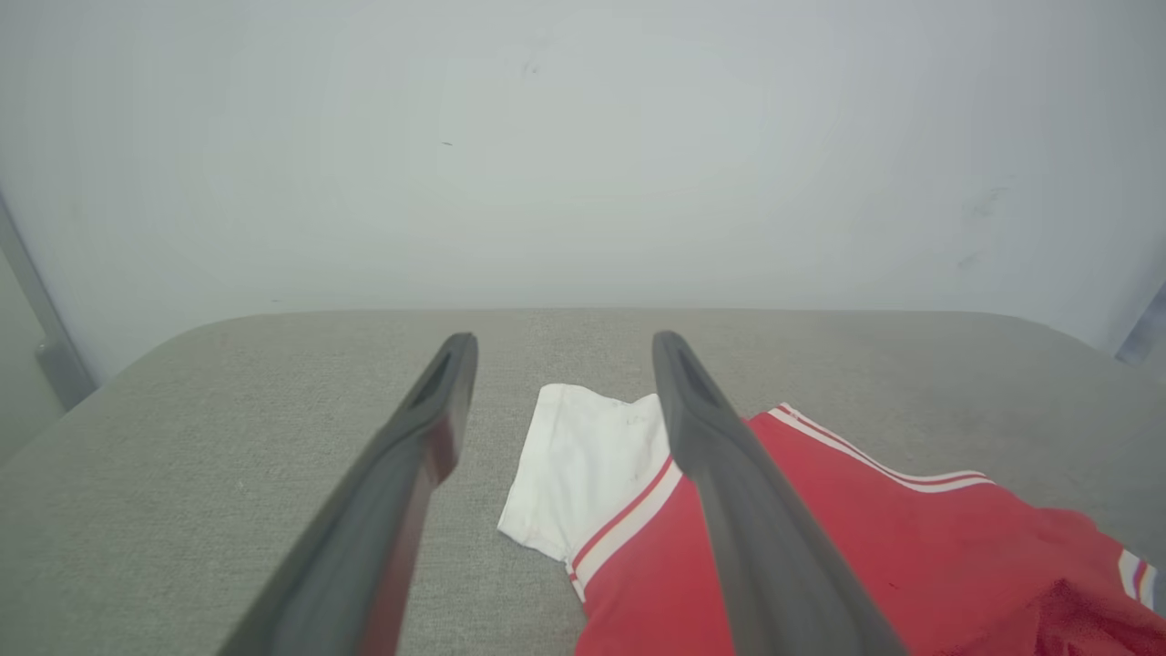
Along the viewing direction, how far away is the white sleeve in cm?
29.4cm

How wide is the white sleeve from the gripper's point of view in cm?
8.1cm

